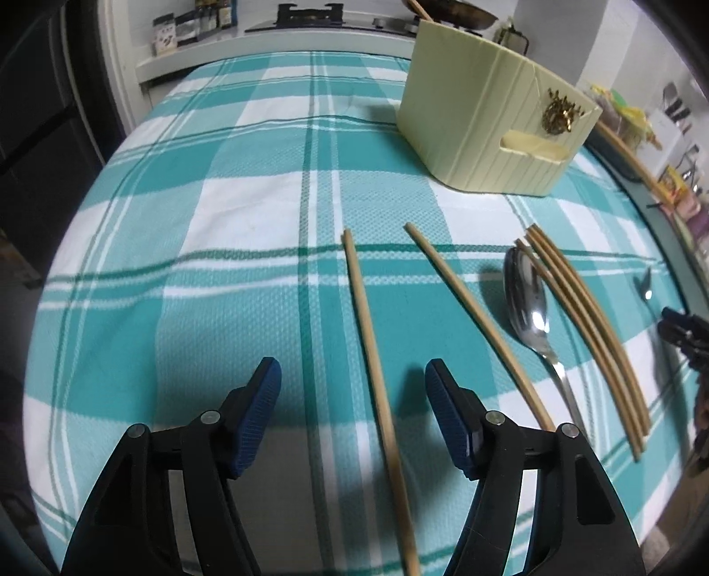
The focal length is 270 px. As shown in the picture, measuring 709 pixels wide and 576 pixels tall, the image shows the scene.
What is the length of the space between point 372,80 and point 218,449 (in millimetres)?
456

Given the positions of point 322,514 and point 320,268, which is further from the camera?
point 320,268

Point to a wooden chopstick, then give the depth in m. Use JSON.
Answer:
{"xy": [376, 376], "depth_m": 0.122}

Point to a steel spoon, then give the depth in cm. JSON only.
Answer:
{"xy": [529, 306], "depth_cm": 13.2}

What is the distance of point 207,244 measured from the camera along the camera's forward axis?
14.7cm

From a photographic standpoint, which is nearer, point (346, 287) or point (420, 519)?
point (420, 519)

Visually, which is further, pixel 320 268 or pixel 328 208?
pixel 328 208

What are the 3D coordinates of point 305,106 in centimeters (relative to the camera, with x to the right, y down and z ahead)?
(-5.2, -20.9, 25.0)

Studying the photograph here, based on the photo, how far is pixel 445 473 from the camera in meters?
0.103

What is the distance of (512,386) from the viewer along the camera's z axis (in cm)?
12.7

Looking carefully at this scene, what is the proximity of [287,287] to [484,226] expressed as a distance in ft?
0.482

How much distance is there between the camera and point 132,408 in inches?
3.79

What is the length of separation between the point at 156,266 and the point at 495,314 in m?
0.210

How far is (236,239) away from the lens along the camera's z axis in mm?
152

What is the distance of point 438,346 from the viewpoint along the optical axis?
134mm

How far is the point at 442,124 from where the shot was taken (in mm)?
171

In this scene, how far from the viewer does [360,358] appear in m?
0.127

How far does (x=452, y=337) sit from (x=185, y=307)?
0.143m

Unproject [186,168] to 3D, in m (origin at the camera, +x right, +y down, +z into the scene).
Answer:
(-0.140, -0.106, 0.183)

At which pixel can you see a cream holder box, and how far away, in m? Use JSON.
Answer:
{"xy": [492, 118], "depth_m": 0.139}
